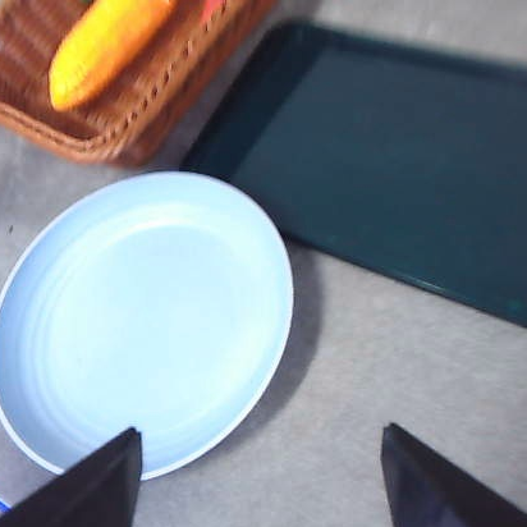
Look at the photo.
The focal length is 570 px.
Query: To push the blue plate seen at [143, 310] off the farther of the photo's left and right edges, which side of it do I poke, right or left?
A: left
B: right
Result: A
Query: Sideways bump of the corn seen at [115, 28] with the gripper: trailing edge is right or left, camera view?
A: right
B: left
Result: A
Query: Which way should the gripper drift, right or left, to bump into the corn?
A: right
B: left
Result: B
